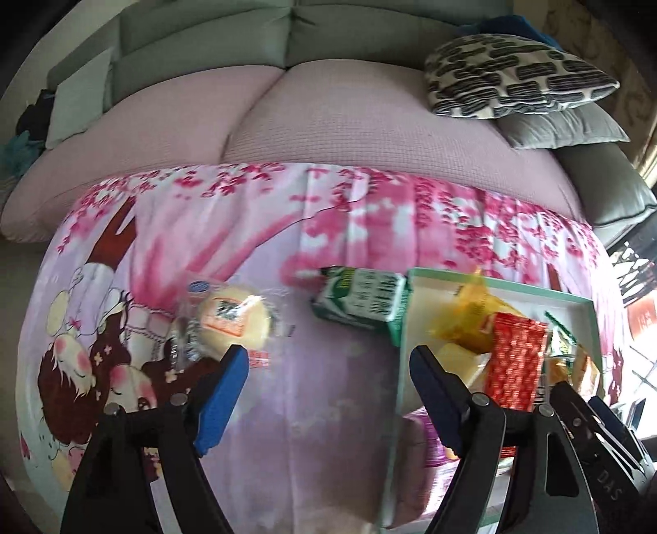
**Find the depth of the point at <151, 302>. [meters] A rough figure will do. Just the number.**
0.21

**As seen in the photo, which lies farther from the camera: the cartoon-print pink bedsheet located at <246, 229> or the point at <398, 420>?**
cartoon-print pink bedsheet located at <246, 229>

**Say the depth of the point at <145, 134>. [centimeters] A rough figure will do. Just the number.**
36

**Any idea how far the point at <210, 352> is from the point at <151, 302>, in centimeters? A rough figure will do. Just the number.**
11

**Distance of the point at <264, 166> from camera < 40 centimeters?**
Yes

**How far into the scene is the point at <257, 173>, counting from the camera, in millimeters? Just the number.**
287

